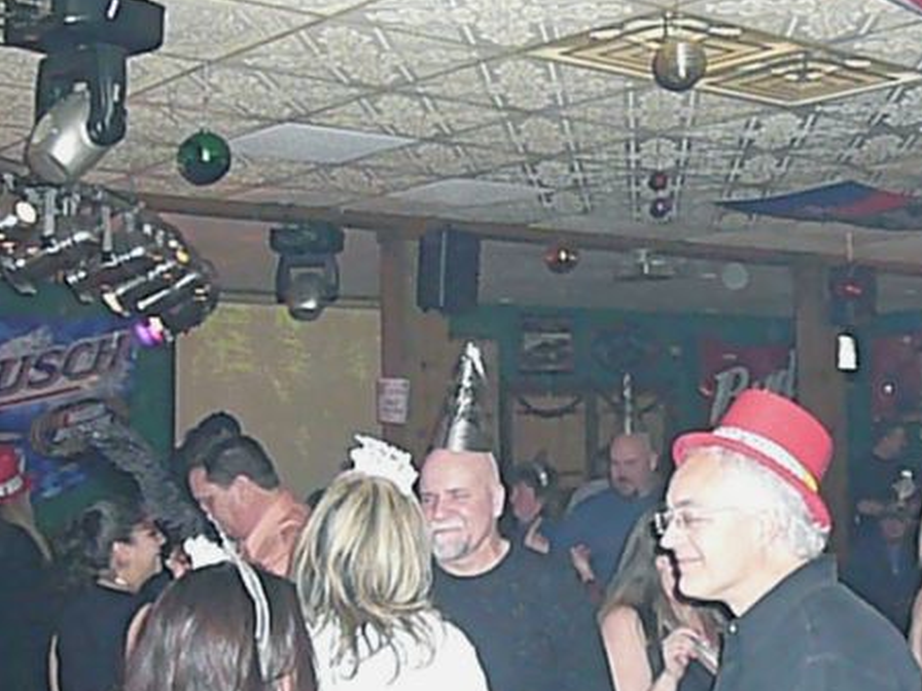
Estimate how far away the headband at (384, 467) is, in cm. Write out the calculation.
Endpoints: (350, 448), (417, 478)
Physical size ~ 11.9 cm
Size in the image = sqrt((417 - 350)**2 + (478 - 448)**2) = 73 px
Focal length ~ 1330 px
Depth = focal length * physical size / size in the image = 1330 * 11.9 / 73 = 216.8 cm
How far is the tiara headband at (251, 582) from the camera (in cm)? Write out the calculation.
Endpoints: (182, 543), (269, 677)
Physical size ~ 18.9 cm
Size in the image = sqrt((269 - 182)**2 + (677 - 543)**2) = 160 px
Depth = focal length * physical size / size in the image = 1330 * 18.9 / 160 = 157.1 cm
